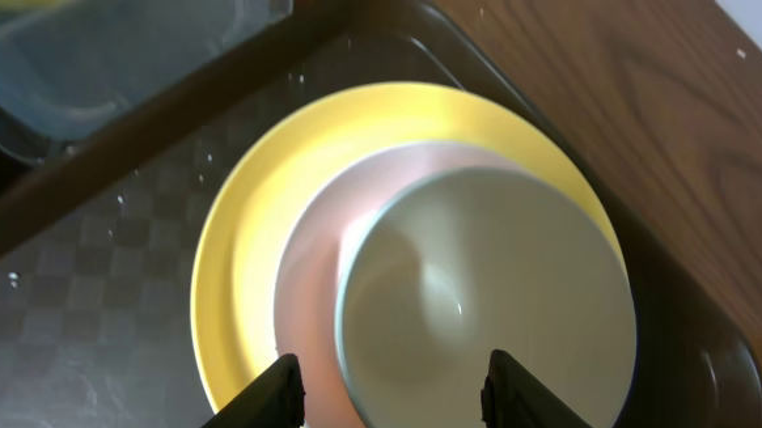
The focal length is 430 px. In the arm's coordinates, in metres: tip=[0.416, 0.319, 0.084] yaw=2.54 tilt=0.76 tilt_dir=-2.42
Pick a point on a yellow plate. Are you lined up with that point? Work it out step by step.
Yellow plate: pixel (371, 118)
Spot straight below the gripper: (338, 378)
Gap right in the picture: about 0.008 m
Gap up in the picture: about 0.112 m
Picture right, in the arm's axes = (cos(yaw), sin(yaw)) = (cos(2.54), sin(2.54)) = (-0.824, 0.566)
Picture up, in the arm's axes = (-sin(yaw), cos(yaw)) = (-0.566, -0.824)
Move = gap right * picture right + gap up * picture up = 0.008 * (-0.824, 0.566) + 0.112 * (-0.566, -0.824) = (-0.070, -0.088) m
Goal = tip + move = (0.416, 0.319) + (-0.070, -0.088) = (0.346, 0.231) m
Distance to move = sqrt((-0.070)^2 + (-0.088)^2) = 0.112 m
Lined up (within 0.02 m)? 0.112 >= 0.02, so no
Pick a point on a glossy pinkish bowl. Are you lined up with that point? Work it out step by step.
Glossy pinkish bowl: pixel (335, 220)
Spot straight below the gripper: (338, 378)
Gap right in the picture: about -0.009 m
Gap up in the picture: about 0.055 m
Picture right, in the arm's axes = (cos(yaw), sin(yaw)) = (cos(2.54), sin(2.54)) = (-0.824, 0.566)
Picture up, in the arm's axes = (-sin(yaw), cos(yaw)) = (-0.566, -0.824)
Move = gap right * picture right + gap up * picture up = -0.009 * (-0.824, 0.566) + 0.055 * (-0.566, -0.824) = (-0.024, -0.050) m
Goal = tip + move = (0.416, 0.319) + (-0.024, -0.050) = (0.392, 0.269) m
Distance to move = sqrt((-0.024)^2 + (-0.050)^2) = 0.055 m
Lined up (within 0.02 m)? 0.055 >= 0.02, so no
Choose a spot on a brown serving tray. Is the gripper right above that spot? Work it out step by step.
Brown serving tray: pixel (351, 43)
Spot straight below the gripper: (338, 378)
Gap right in the picture: about -0.002 m
Gap up in the picture: about 0.159 m
Picture right, in the arm's axes = (cos(yaw), sin(yaw)) = (cos(2.54), sin(2.54)) = (-0.824, 0.566)
Picture up, in the arm's axes = (-sin(yaw), cos(yaw)) = (-0.566, -0.824)
Move = gap right * picture right + gap up * picture up = -0.002 * (-0.824, 0.566) + 0.159 * (-0.566, -0.824) = (-0.088, -0.132) m
Goal = tip + move = (0.416, 0.319) + (-0.088, -0.132) = (0.328, 0.187) m
Distance to move = sqrt((-0.088)^2 + (-0.132)^2) = 0.159 m
Lined up (within 0.02 m)? 0.159 >= 0.02, so no
